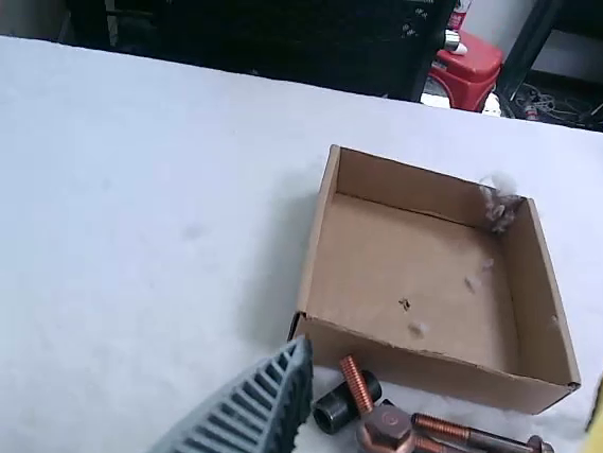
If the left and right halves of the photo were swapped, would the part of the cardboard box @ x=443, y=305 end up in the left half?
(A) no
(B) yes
B
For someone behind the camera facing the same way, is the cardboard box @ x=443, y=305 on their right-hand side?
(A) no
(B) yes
B
